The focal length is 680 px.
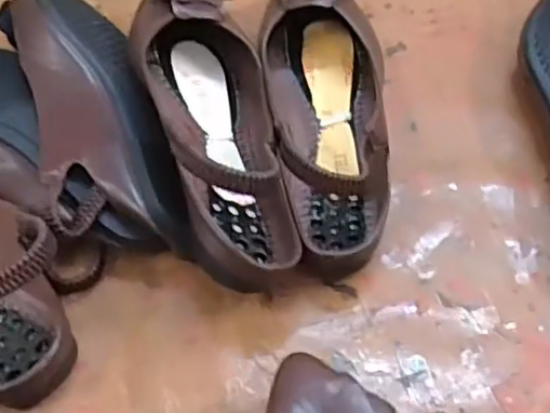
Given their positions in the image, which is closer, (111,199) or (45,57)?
(111,199)

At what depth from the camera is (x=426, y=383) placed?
379mm

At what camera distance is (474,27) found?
530 millimetres

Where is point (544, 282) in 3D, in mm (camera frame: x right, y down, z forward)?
(164, 47, 408)

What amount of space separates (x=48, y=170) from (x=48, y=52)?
0.304ft

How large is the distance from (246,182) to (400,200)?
132 millimetres

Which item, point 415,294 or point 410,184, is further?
point 410,184

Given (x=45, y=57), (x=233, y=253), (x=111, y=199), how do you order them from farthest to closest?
1. (x=45, y=57)
2. (x=111, y=199)
3. (x=233, y=253)

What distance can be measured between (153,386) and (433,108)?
0.271 metres

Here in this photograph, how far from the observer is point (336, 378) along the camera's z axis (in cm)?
33.7

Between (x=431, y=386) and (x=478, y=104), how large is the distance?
216 mm

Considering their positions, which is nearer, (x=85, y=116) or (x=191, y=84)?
(x=85, y=116)

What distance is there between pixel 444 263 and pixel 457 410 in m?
0.092

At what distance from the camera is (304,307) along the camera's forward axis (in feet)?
1.350

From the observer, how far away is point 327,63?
0.516 meters

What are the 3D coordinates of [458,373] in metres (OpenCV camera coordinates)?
(0.103, 0.094, 0.381)

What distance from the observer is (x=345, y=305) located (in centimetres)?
41.0

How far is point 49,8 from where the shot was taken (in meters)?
0.468

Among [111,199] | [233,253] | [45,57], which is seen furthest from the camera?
[45,57]

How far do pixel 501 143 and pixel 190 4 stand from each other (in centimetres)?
23.8

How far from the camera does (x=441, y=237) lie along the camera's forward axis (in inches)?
16.99

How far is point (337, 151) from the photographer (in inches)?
18.44

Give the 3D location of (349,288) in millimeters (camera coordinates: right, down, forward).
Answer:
(46, 50, 416)
